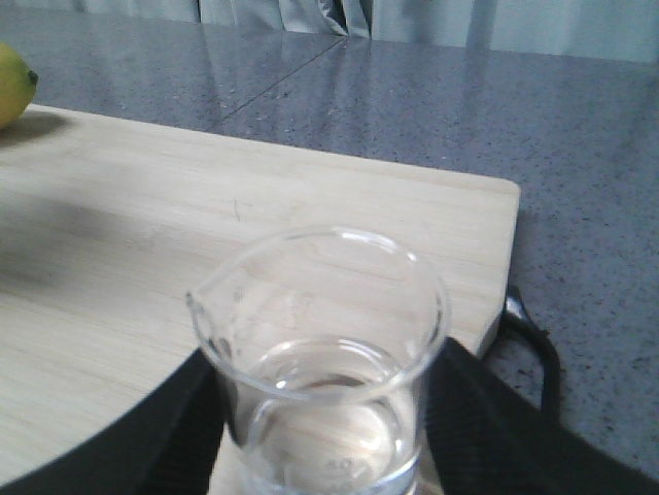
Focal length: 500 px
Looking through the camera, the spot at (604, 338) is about nineteen centimetres away.
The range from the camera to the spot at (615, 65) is forty-eight centimetres.
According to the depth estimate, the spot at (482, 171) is thirty centimetres from the camera.
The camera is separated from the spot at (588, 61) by forty-nine centimetres.
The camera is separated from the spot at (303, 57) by fifty-two centimetres.
